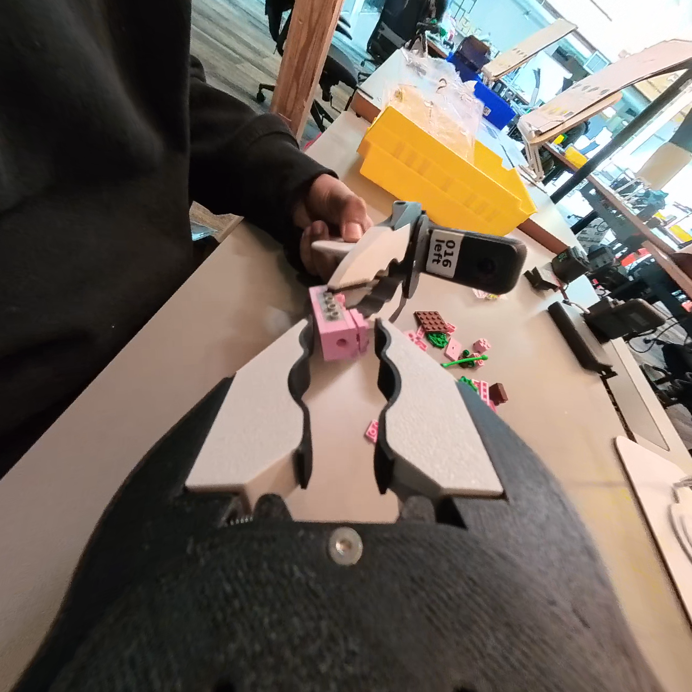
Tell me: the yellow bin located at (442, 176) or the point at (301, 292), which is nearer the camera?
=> The point at (301, 292).
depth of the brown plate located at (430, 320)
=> 0.33 metres.
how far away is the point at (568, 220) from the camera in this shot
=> 4.53 metres.
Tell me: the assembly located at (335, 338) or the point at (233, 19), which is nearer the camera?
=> The assembly located at (335, 338).
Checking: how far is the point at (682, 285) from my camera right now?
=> 1.53 metres.
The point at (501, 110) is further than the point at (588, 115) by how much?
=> 0.74 metres.
